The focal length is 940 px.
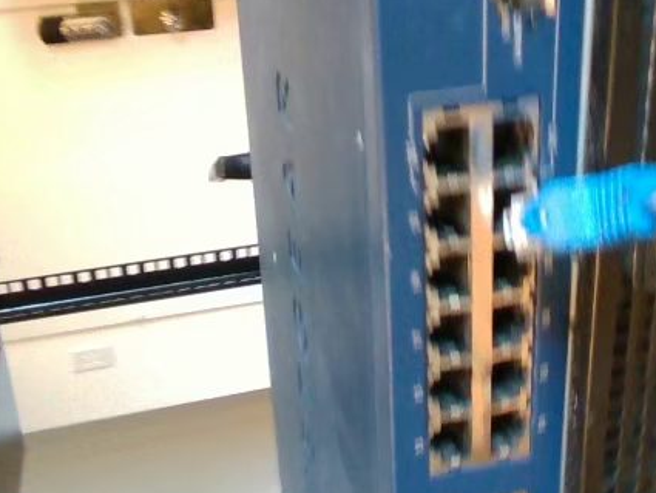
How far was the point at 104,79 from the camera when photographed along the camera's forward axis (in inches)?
85.27

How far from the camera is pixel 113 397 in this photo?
7.388 ft

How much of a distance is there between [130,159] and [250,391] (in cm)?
62.2

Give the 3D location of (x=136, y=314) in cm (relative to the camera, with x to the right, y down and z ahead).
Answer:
(-44.3, 15.7, 221.2)

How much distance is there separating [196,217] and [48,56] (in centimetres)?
48.3

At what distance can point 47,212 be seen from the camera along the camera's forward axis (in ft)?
7.140

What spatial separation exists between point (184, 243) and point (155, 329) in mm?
214

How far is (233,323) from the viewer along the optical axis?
2242mm

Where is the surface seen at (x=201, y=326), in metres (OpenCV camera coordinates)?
(-0.298, 0.189, 2.238)

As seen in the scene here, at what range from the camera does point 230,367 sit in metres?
2.266

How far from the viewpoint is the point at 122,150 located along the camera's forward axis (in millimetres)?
2180

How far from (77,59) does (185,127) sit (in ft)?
0.915

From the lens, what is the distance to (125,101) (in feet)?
7.129

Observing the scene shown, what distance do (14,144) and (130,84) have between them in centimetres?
28.8

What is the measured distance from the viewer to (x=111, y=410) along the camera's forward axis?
225.9 cm

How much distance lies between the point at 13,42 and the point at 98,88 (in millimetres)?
206

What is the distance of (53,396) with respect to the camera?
2235mm

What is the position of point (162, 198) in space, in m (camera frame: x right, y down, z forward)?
(-0.382, -0.111, 2.200)
